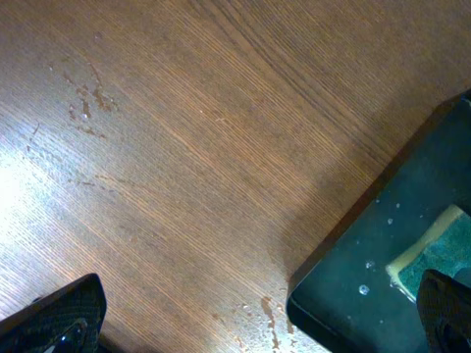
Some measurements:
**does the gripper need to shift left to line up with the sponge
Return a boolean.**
False

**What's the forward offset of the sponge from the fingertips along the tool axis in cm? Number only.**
16.9

